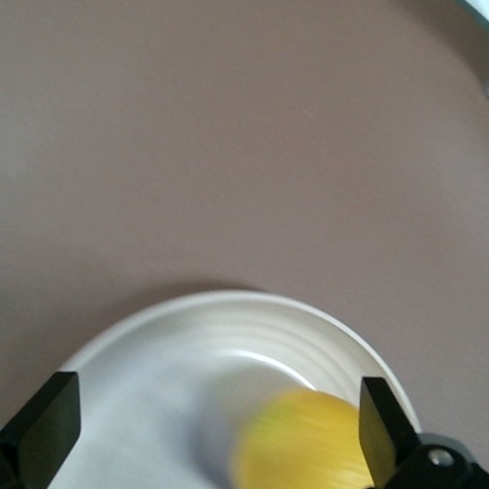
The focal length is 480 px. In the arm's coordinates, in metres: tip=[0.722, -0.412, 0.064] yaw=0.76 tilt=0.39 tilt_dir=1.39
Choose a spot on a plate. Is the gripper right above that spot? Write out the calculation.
Plate: pixel (161, 355)
Going straight down, the gripper lands at: (189, 371)
Offset right in the image ≈ -0.013 m
Offset up in the image ≈ 0.008 m
Image right, in the arm's axes = (cos(yaw), sin(yaw)) = (cos(0.76), sin(0.76)) = (0.725, 0.689)
Image up, in the arm's axes = (-sin(yaw), cos(yaw)) = (-0.689, 0.725)
Move = offset right · image right + offset up · image up = -0.013 · (0.725, 0.689) + 0.008 · (-0.689, 0.725) = (-0.015, -0.003) m
Goal = tip + move = (0.722, -0.412) + (-0.015, -0.003) = (0.707, -0.415) m
Length of the move = √((-0.015)² + (-0.003)²) = 0.015 m
Lined up (within 0.02 m)? 0.015 < 0.02, so yes
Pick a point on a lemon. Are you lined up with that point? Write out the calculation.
Lemon: pixel (302, 456)
Going straight down, the gripper lands at: (189, 371)
Offset right in the image ≈ 0.034 m
Offset up in the image ≈ -0.025 m
Image right, in the arm's axes = (cos(yaw), sin(yaw)) = (cos(0.76), sin(0.76)) = (0.725, 0.689)
Image up, in the arm's axes = (-sin(yaw), cos(yaw)) = (-0.689, 0.725)
Move = offset right · image right + offset up · image up = 0.034 · (0.725, 0.689) + (-0.025) · (-0.689, 0.725) = (0.042, 0.005) m
Goal = tip + move = (0.722, -0.412) + (0.042, 0.005) = (0.764, -0.407) m
Length of the move = √(0.042² + 0.005²) = 0.042 m
Lined up (within 0.02 m)? 0.042 ≥ 0.02, so no
